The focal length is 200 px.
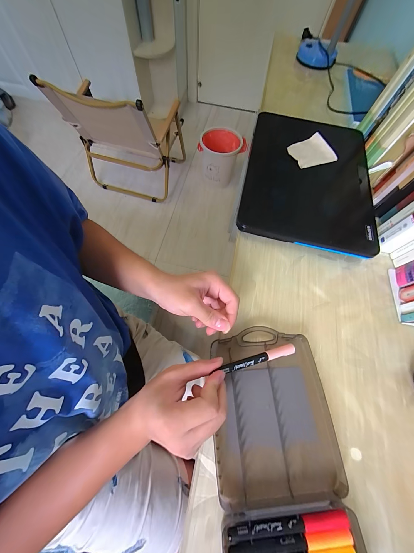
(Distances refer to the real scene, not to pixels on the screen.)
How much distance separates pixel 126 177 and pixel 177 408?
1541 millimetres

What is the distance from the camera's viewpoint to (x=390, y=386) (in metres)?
0.299

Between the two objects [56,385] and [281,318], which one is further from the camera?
[281,318]

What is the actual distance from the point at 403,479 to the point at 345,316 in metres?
0.202

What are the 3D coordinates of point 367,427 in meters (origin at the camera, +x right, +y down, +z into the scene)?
(0.214, 0.201, 0.277)

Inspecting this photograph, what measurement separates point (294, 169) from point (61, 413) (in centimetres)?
55.2

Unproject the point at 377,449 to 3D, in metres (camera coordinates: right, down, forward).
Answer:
(0.220, 0.222, 0.269)

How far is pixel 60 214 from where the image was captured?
9.51 inches

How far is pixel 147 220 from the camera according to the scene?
1.313 metres

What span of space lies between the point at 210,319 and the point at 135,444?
0.539 ft

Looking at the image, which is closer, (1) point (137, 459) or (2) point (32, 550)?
(2) point (32, 550)

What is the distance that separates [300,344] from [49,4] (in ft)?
6.679

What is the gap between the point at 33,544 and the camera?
0.215m

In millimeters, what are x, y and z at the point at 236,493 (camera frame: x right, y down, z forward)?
(33, 253, 240)

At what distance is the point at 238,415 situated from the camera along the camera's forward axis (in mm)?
270

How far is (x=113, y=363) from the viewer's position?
1.058 feet

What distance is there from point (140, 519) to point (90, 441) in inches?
8.19

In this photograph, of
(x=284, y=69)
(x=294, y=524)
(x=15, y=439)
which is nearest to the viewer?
(x=15, y=439)

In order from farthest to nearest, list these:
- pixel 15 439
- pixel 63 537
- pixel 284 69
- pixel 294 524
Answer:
pixel 284 69 → pixel 63 537 → pixel 294 524 → pixel 15 439

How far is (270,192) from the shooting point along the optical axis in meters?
0.410

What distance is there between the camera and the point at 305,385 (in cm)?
28.6

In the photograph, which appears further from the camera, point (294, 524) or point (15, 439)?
point (294, 524)

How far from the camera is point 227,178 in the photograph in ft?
4.180
